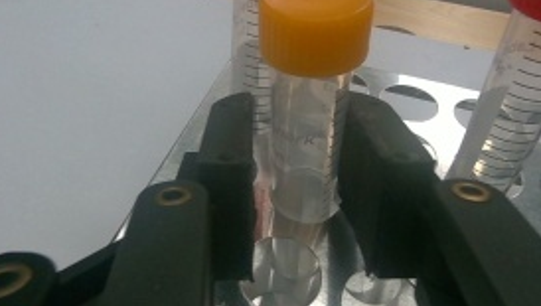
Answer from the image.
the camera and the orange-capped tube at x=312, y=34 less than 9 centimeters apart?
yes
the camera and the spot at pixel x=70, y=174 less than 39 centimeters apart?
yes
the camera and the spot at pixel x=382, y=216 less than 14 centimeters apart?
yes
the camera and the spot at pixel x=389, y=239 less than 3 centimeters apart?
no
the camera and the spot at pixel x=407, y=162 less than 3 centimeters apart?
no
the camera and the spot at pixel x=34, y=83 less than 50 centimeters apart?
yes
